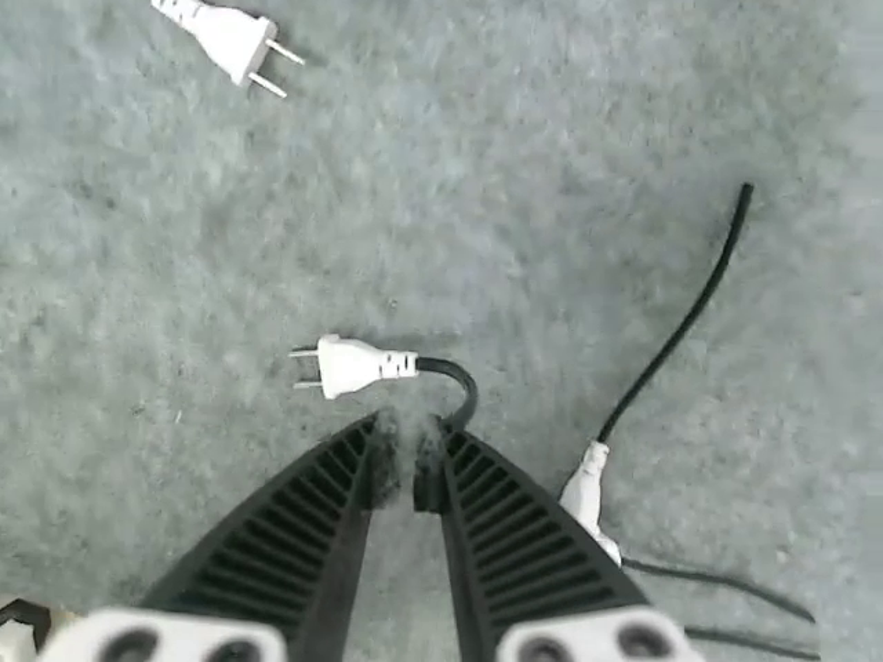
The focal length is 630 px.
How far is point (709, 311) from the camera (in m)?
0.286
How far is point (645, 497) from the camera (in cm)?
30.4
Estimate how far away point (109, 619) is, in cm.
7.2
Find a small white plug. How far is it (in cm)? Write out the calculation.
Pixel: (351, 364)
Opposite edges: (347, 339), (361, 388)
Span in the image = √((361 - 347)² + (388 - 339)²) = 51 px
True span ≈ 2.1 cm
Distance = focal length · true span / span in the image = 630 · 2.1 / 51 = 25.9 cm
